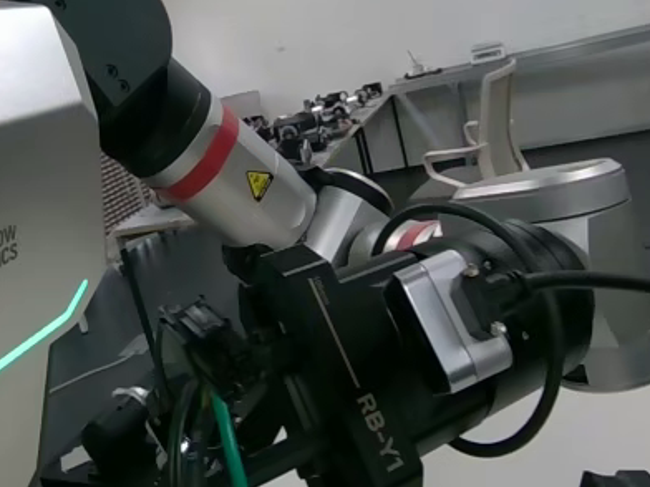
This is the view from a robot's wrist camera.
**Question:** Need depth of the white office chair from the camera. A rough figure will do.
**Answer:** ~2754 mm

